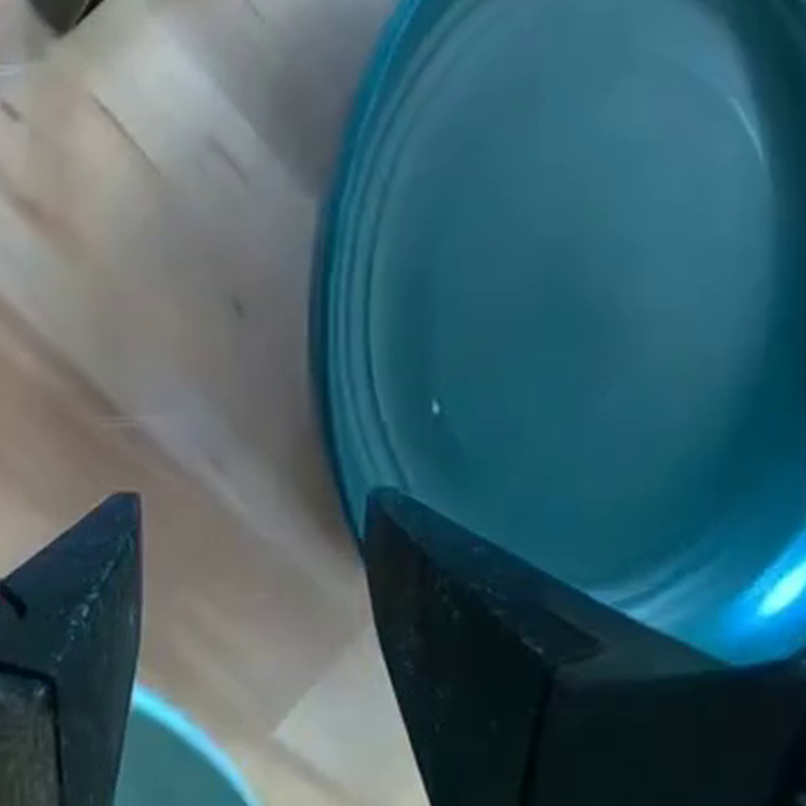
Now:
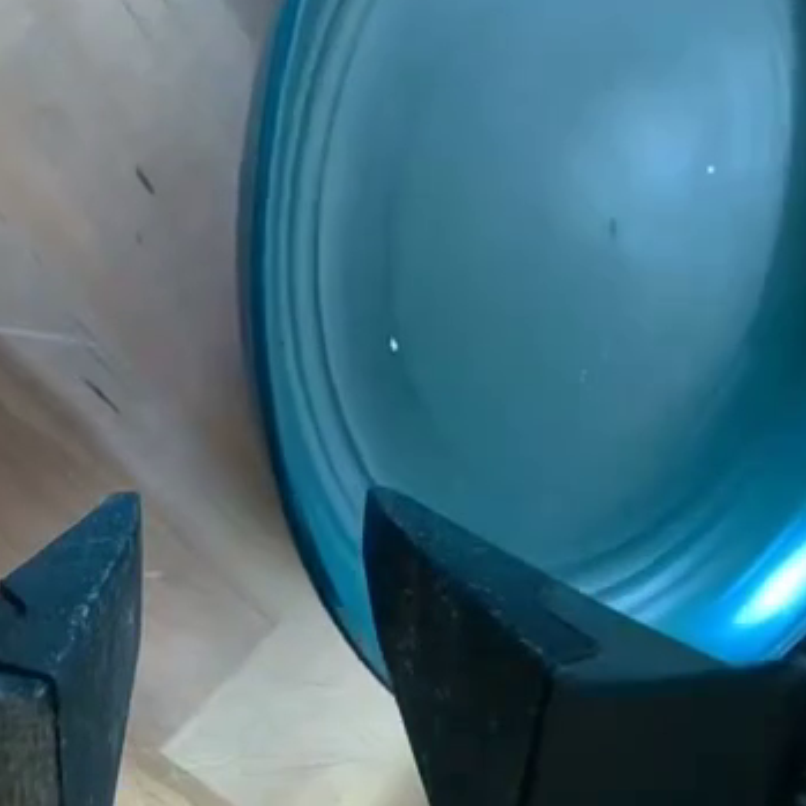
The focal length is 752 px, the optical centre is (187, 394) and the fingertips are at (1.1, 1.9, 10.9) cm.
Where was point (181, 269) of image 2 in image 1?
[266, 367]
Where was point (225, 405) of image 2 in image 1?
[306, 462]
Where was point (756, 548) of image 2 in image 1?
[764, 561]
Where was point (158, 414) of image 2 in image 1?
[257, 472]
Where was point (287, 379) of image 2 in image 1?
[346, 421]
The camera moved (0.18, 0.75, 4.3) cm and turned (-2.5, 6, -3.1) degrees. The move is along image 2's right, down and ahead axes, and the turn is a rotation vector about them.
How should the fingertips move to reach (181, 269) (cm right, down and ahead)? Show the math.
Same point in image 1: (266, 367)
Lens distortion: small
Corrected for the turn = (266, 367) rotated by (2.5, -6, 3.1) degrees = (189, 336)
Disparity in y = 336 - 269 = 67 px
Pixels from centre = 336 - 394 = -58 px
Depth = (focal length * move down - pixels from centre * move ahead) / disparity = (752 * 0.75 - (-58) * 4.3) / 67 = (564 - (-249.4)) / 67 = 813.4 / 67 = 12.1 cm
Right of the camera = (x - centre x) * depth / focal length = (181 - 187) * 12.1 / 752 = -0.1 cm
Down from the camera = (y - centre y) * depth / focal length = (269 - 394) * 12.1 / 752 = -2.0 cm
Offset = (right, down, depth) - fingertips = (-0.1, -2.0, 12.1) - (1.1, 1.9, 10.9) = (-1.2, -3.9, 1.2) cm
If I closed now, would that point be between the fingertips? no
